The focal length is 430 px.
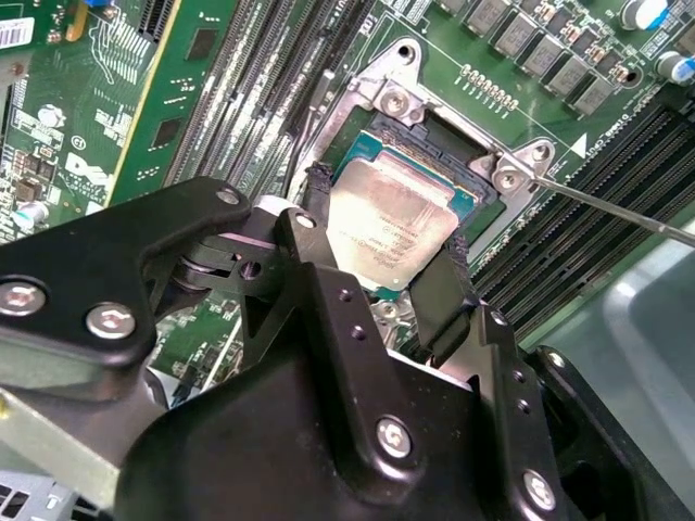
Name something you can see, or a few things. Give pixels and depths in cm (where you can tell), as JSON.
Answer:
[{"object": "thin wire locking lever", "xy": [619, 213]}, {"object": "cpu", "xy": [386, 223], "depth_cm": 14.2}]

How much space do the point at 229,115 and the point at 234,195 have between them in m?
0.050

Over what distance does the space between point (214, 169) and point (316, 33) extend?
5.8 cm

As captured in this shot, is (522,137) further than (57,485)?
No

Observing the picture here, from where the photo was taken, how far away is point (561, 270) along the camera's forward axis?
16.7 centimetres

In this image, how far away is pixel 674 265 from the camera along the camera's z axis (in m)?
0.156

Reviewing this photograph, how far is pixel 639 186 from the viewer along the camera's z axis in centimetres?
14.7

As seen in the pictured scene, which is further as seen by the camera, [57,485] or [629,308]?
[57,485]

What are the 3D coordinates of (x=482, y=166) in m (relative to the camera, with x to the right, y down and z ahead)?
(0.047, -0.031, 0.146)

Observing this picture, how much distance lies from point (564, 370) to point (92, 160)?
17.1 cm

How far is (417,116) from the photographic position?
138 mm

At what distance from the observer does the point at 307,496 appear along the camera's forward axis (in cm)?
5.5

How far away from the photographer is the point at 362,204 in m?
0.139

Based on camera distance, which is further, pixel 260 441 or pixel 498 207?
pixel 498 207

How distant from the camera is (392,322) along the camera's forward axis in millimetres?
185

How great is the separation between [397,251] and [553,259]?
0.211 ft

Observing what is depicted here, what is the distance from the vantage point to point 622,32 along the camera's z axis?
123 mm

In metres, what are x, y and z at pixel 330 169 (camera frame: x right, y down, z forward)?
(-0.005, -0.030, 0.145)
